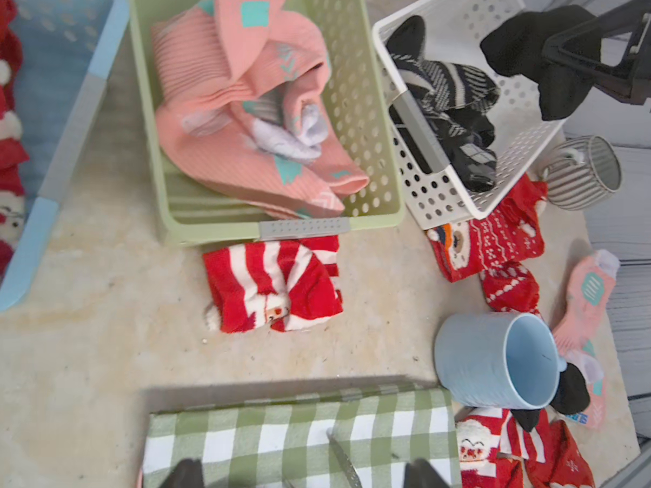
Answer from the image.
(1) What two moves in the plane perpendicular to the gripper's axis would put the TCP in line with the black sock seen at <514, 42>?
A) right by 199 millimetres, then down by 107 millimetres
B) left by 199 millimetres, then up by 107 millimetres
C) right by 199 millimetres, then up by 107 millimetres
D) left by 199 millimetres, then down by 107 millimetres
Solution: C)
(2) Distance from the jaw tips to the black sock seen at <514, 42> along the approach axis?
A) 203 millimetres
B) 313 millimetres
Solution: B)
